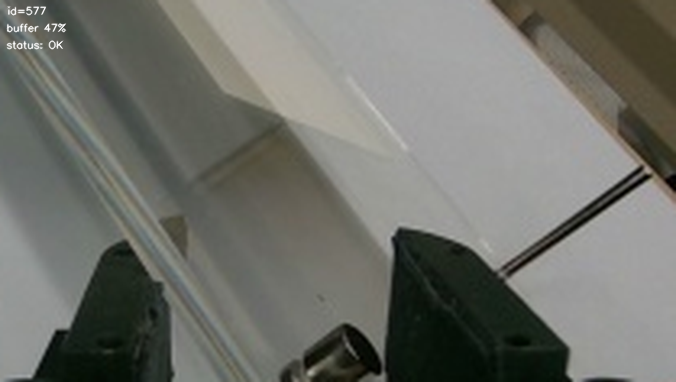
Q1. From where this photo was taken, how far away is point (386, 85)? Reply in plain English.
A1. The camera depth at point (386, 85) is 354 mm.

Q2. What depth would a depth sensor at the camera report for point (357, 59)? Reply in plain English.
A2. Along the camera's viewing axis, point (357, 59) is 355 mm out.

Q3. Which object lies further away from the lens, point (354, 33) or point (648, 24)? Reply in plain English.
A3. Between point (354, 33) and point (648, 24), the more distant from the lens is point (648, 24).

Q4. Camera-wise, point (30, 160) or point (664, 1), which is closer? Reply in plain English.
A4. Measured from the camera, the closer of point (30, 160) and point (664, 1) is point (30, 160).

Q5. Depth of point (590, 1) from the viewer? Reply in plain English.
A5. Point (590, 1) appears at a camera distance of 1455 mm.

